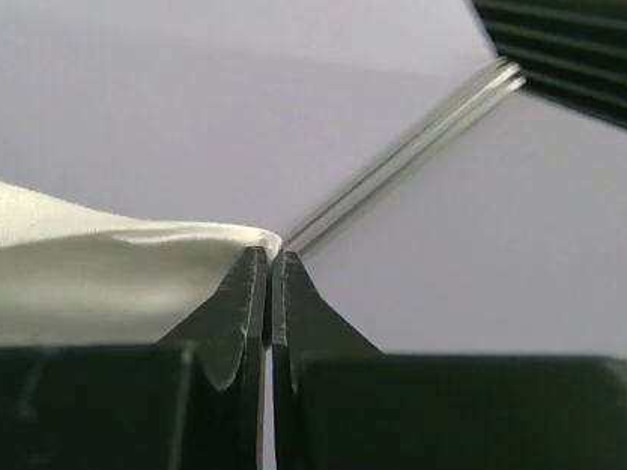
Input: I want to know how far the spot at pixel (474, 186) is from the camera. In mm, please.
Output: 616 millimetres.
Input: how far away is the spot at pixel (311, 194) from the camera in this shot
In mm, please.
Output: 695 millimetres.
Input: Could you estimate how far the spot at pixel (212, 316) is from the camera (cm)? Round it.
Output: 10 centimetres.
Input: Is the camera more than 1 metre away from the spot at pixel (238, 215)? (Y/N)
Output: N.
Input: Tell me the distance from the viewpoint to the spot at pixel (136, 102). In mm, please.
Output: 568 millimetres.
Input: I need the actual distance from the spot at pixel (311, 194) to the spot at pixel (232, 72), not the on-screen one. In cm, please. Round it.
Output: 18 centimetres.
